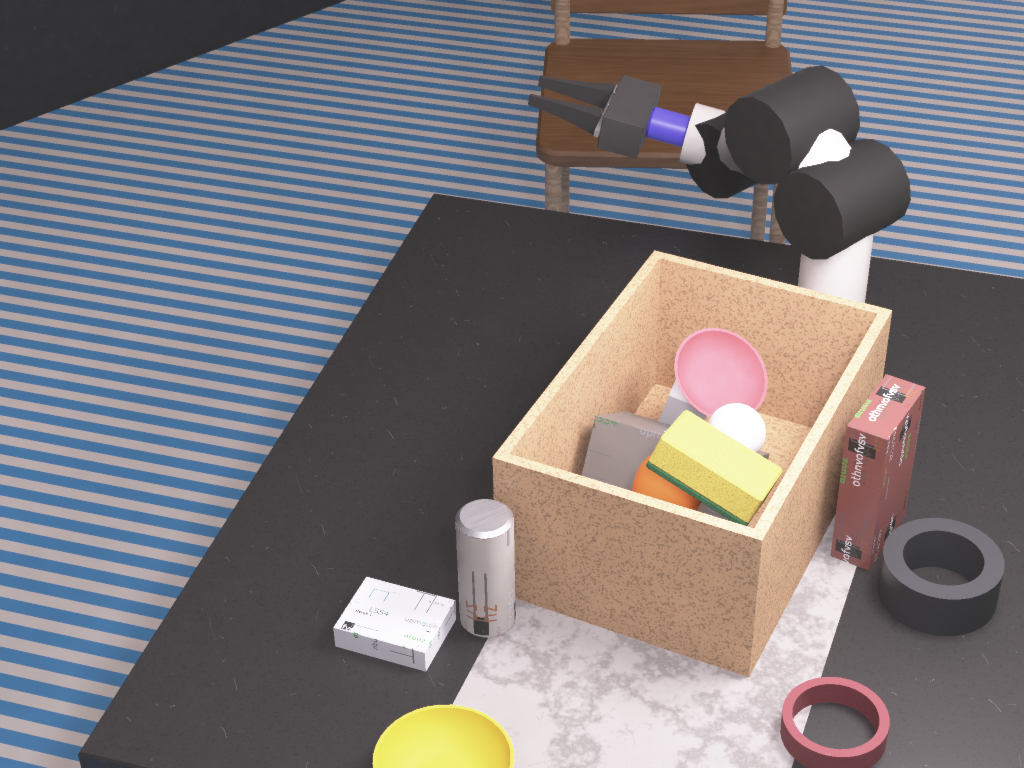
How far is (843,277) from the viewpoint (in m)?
1.93

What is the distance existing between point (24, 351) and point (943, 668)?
6.959 feet

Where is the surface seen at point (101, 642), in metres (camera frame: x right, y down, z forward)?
(-0.621, 0.391, 2.690)

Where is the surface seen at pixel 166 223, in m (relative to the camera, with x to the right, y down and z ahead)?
(-0.705, -0.327, 3.629)

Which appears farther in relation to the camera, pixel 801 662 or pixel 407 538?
pixel 407 538

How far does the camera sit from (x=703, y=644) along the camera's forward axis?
5.368ft

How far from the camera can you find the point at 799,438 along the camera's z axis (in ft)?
6.24

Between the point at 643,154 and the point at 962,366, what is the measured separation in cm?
102.2

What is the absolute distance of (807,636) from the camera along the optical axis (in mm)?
1673

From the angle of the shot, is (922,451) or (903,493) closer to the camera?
(903,493)

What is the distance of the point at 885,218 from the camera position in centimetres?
189.9

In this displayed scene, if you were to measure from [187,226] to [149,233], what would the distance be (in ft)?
0.25

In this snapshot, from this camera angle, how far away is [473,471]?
187.3 cm

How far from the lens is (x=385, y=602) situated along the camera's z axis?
5.518 feet

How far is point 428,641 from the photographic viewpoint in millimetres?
1640

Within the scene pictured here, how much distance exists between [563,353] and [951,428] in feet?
1.44
